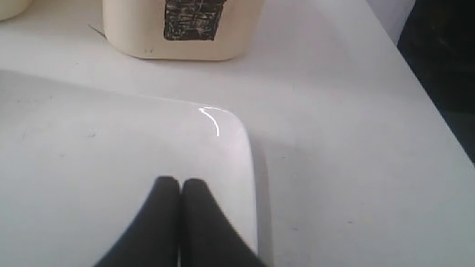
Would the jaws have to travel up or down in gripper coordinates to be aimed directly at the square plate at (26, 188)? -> Down
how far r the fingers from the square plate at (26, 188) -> About 21.0 cm
